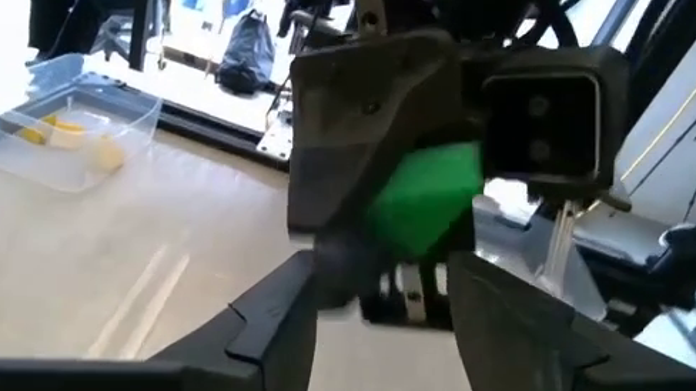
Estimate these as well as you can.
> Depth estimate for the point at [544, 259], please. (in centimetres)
The point at [544, 259] sits about 66.4 centimetres away.
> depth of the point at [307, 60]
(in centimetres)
About 16.2 centimetres from the camera.
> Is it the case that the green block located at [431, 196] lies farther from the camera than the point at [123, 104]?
No
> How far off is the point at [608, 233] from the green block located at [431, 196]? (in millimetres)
About 3137 millimetres.
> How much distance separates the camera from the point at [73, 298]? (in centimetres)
The camera is 38.9 centimetres from the point at [73, 298].
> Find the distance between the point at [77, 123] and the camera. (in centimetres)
Looks like 60.0 centimetres.
